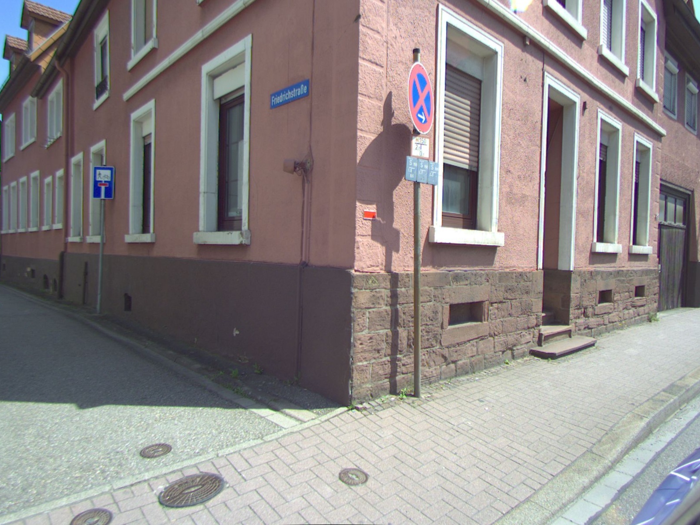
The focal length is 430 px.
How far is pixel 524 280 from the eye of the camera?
5.70m

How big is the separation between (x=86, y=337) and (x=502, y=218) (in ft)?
19.7

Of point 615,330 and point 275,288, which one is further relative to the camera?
point 615,330

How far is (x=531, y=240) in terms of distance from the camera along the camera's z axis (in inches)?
230

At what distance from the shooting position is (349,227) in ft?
12.4

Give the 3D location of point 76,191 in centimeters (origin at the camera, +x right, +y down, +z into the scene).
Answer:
(-736, -184, 1141)

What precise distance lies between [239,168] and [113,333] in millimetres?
3527

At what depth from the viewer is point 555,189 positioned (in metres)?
6.97

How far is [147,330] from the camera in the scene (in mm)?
6820

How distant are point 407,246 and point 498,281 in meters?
1.64

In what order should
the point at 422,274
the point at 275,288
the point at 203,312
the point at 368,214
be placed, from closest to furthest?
1. the point at 368,214
2. the point at 422,274
3. the point at 275,288
4. the point at 203,312

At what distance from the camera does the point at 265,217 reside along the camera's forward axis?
471 cm

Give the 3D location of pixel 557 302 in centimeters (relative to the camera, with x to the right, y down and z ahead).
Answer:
(326, 60, 695)

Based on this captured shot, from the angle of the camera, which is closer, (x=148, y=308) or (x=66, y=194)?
(x=148, y=308)

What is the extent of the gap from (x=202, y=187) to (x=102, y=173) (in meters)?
4.16

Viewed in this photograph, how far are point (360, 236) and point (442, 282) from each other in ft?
3.93

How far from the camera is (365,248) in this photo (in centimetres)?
377

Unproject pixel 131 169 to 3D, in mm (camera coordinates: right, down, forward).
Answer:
(-4032, -1662, 7871)

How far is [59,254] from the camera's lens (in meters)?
11.6

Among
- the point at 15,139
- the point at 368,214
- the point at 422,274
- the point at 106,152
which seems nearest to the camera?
the point at 368,214

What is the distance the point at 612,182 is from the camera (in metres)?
8.21

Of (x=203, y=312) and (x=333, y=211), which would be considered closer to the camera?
(x=333, y=211)

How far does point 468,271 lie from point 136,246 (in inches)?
233
